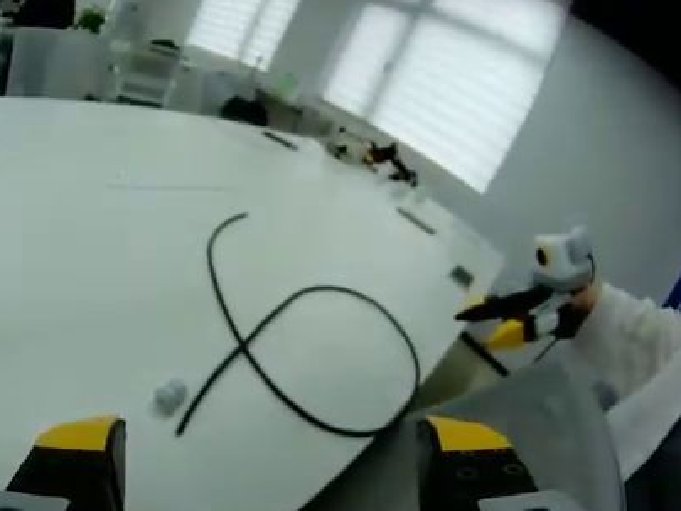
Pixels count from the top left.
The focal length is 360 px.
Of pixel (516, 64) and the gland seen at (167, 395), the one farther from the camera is pixel (516, 64).
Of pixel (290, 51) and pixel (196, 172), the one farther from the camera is pixel (290, 51).
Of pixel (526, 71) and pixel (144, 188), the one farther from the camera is pixel (526, 71).
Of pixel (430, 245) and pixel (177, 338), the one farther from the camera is pixel (430, 245).
